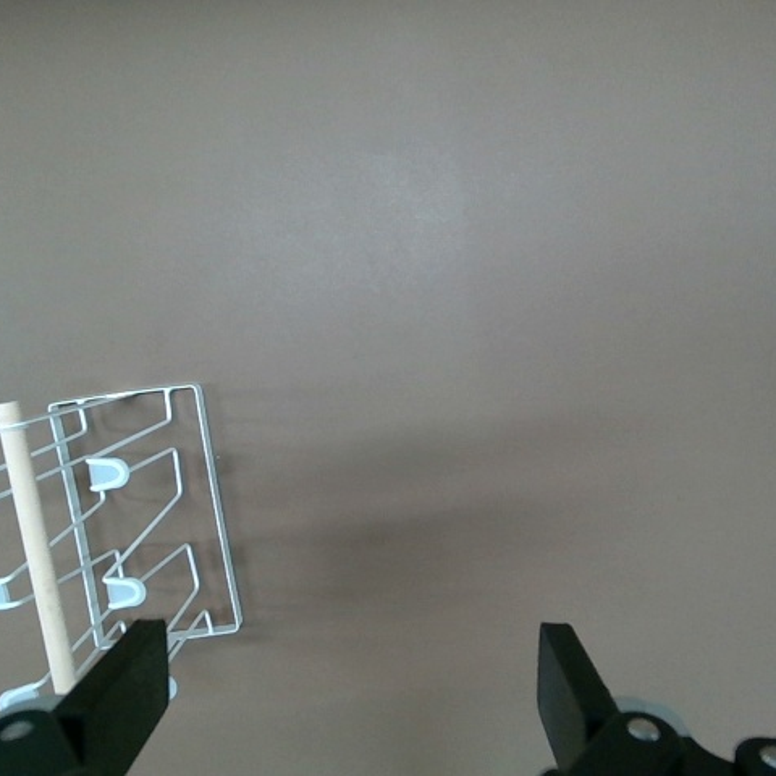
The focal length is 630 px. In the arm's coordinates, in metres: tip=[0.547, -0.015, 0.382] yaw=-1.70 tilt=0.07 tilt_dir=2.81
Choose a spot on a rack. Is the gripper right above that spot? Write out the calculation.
Rack: pixel (141, 500)
Spot straight below the gripper: (390, 399)
Offset right in the picture ≈ -0.223 m
Offset up in the picture ≈ -0.086 m
Picture right, in the arm's axes = (cos(yaw), sin(yaw)) = (cos(-1.70), sin(-1.70)) = (-0.129, -0.992)
Picture up, in the arm's axes = (-sin(yaw), cos(yaw)) = (0.992, -0.129)
Move = offset right × picture right + offset up × picture up = -0.223 × (-0.129, -0.992) + (-0.086) × (0.992, -0.129) = (-0.057, 0.232) m
Goal = tip + move = (0.547, -0.015) + (-0.057, 0.232) = (0.490, 0.217) m
Length of the move = √((-0.057)² + 0.232²) = 0.239 m
Lined up (within 0.02 m)? 0.239 ≥ 0.02, so no
